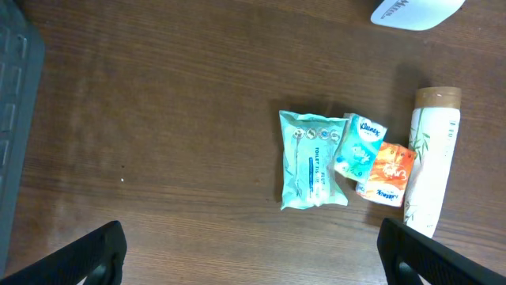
Check: the orange packet @ (389,173) lies to the left of the end effector?
no

Does the TCP fall short of the small teal tissue packet @ (357,148) after 0.1m along its heading?
yes

find the forward offset of the teal wipes pack from the fingertips along the tool axis
0.194m

Please estimate the fingertips' distance from the tan cap.
0.322m

In the approach direction, what's the distance between the fingertips and the orange packet @ (389,173)?
0.204m

distance left right from fingers to the small teal tissue packet @ (357,148)?
0.127m right

Could you tell me how far to the left or right the teal wipes pack is from the fingers?
0.071m right

